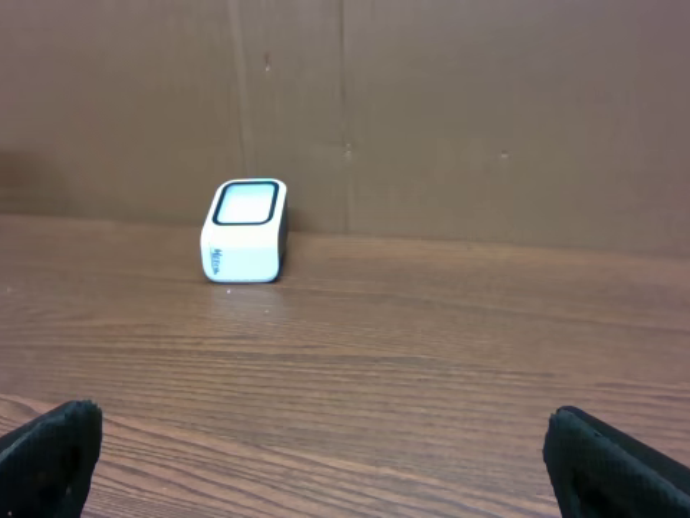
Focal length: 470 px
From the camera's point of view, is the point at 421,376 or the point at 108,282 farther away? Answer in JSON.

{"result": "point at 108,282"}

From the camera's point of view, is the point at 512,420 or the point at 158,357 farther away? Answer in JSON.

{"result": "point at 158,357"}

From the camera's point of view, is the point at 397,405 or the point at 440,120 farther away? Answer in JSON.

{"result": "point at 440,120"}

